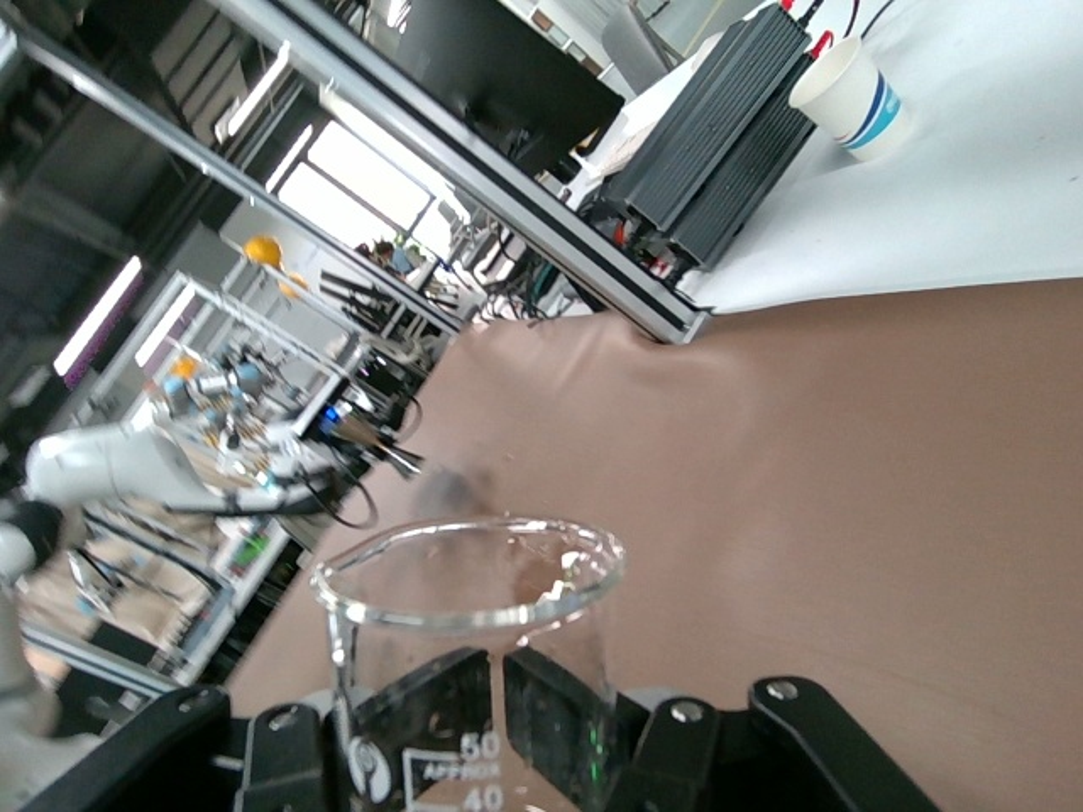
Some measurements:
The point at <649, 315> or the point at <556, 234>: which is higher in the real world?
The point at <556, 234>.
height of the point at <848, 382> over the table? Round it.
0 cm.
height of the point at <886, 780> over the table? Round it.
20 cm.
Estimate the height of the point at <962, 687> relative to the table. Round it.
0 cm.
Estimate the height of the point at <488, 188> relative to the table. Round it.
24 cm.
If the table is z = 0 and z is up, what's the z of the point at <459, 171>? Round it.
27 cm.
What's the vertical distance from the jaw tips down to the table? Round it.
20 cm.
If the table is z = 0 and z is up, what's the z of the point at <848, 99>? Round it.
6 cm.
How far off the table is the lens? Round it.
28 cm.
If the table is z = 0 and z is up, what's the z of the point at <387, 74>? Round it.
36 cm.
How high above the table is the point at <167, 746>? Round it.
27 cm.
